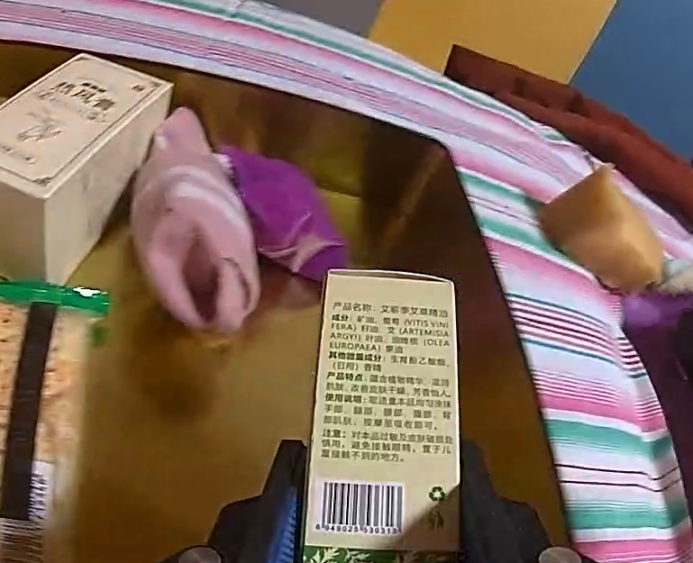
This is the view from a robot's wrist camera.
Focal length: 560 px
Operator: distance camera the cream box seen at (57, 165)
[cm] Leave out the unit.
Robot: 16.1
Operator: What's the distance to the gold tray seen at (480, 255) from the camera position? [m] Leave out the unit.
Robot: 0.219
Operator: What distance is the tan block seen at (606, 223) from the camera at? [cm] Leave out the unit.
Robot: 31.4
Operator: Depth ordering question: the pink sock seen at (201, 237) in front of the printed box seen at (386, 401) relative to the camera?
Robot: no
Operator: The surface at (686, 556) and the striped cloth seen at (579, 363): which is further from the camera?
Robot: striped cloth seen at (579, 363)
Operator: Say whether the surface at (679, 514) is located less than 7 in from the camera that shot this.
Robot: no
